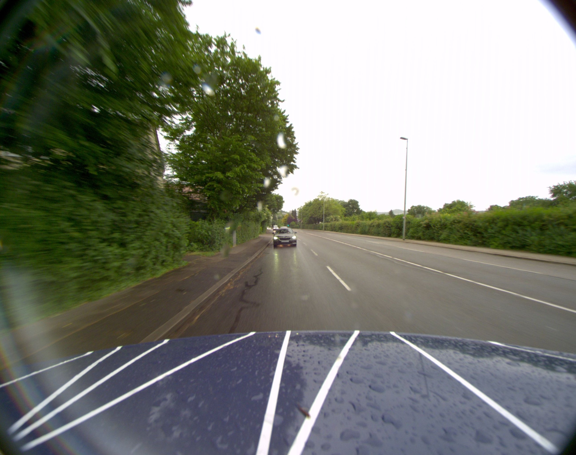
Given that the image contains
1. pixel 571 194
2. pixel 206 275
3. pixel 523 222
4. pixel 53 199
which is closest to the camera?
pixel 53 199

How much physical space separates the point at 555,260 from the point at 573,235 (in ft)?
5.15

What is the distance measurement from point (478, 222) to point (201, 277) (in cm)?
1824

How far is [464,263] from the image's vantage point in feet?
29.2

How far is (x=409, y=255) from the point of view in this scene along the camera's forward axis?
11.5m

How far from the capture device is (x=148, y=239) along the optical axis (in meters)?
5.16

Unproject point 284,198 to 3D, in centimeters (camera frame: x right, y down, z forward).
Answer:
(-112, -773, 4985)

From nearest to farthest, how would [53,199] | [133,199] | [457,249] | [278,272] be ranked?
[53,199]
[133,199]
[278,272]
[457,249]

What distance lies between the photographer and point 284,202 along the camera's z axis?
50.7m

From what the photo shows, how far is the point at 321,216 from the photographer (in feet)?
225

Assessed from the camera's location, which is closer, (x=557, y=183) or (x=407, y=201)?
(x=407, y=201)

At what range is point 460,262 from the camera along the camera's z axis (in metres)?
9.36

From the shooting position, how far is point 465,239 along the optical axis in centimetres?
1533

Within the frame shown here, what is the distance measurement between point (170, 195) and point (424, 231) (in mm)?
21837

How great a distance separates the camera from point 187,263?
8.38 metres

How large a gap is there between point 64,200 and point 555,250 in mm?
18501

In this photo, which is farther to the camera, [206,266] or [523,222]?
[523,222]

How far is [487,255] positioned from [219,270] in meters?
14.3

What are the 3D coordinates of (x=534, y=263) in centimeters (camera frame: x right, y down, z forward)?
(1118, 154, 923)

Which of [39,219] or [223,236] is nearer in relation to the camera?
[39,219]

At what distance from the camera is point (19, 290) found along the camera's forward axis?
2.83m

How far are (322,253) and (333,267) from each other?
4.22 m

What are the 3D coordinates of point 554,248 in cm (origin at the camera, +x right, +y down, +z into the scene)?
(1332, 93, 1014)
